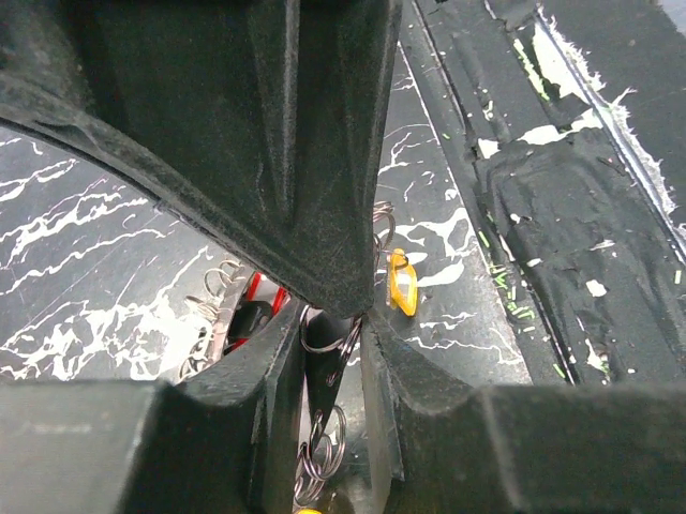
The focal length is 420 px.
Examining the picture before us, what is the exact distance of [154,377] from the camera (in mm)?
247

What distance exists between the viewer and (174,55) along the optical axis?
7.2 cm

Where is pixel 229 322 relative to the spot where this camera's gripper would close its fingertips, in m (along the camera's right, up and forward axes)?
(-0.051, -0.013, 0.062)

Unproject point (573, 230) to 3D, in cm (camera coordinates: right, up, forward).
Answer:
(11.9, 1.4, 20.8)

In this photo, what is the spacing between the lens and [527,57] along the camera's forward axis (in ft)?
0.82

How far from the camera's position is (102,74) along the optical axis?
0.214 feet

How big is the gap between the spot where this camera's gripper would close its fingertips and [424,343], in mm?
78

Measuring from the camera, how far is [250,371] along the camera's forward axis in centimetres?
8.6

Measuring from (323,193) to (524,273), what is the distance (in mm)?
151

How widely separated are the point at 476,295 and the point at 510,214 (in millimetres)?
49

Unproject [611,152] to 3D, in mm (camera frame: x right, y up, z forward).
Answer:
(143, 56, 215)

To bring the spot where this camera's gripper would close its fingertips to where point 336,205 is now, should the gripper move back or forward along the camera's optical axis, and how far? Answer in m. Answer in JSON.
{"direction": "back", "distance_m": 0.049}

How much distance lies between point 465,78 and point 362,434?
21.6cm

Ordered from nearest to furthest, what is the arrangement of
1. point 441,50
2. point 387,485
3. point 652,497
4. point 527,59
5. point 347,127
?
point 652,497, point 387,485, point 347,127, point 527,59, point 441,50

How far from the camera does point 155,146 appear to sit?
7.3 centimetres

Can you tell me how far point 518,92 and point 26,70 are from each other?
0.830ft

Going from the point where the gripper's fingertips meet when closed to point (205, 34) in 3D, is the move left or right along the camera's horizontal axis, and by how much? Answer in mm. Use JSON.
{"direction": "left", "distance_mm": 21}

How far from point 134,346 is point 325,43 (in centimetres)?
23.2

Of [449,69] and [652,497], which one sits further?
[449,69]

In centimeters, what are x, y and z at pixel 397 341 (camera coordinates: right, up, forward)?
(1.5, -2.0, 10.6)

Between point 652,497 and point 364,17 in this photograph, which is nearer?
point 652,497

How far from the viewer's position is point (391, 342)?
10.5 centimetres

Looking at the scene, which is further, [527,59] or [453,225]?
[527,59]

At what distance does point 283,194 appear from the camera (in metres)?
0.09

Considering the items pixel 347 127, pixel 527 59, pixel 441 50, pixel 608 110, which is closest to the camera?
pixel 347 127

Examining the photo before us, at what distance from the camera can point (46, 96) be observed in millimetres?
56

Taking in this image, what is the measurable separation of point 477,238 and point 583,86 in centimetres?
10.7
